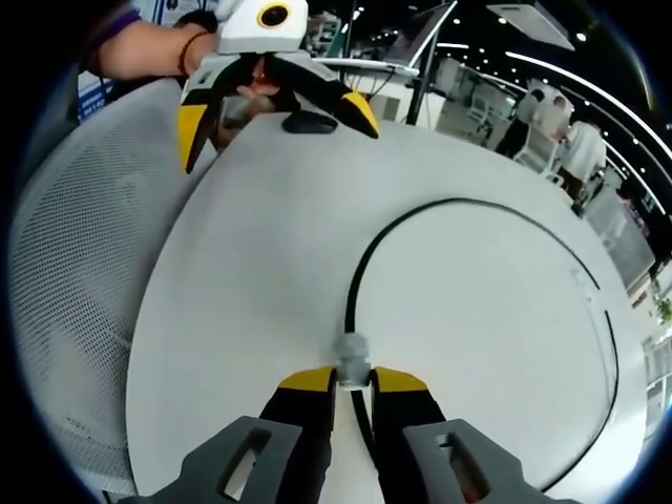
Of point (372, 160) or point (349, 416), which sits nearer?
point (349, 416)

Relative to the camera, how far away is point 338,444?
0.10m

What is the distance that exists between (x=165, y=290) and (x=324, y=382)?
150mm

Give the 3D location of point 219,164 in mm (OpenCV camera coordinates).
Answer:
(-176, -137, 255)

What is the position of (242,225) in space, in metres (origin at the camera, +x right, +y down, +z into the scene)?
(-0.096, -0.034, 0.189)

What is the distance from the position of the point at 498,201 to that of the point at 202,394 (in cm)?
44.4

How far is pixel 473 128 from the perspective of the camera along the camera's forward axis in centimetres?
325.0

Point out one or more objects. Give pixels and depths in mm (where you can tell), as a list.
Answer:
- little grey gland [350, 352]: 110 mm
- cable [355, 280]

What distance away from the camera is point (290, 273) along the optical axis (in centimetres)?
16.5

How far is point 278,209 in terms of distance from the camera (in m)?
0.21

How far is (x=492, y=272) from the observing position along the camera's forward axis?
19.7 centimetres

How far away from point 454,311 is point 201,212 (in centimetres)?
25.8

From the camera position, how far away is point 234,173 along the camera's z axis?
24.1 centimetres

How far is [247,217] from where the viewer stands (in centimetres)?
19.6

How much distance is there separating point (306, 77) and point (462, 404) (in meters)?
0.29

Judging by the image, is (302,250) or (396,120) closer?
(302,250)

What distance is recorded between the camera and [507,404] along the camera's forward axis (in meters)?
0.11

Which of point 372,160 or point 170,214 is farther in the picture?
point 372,160
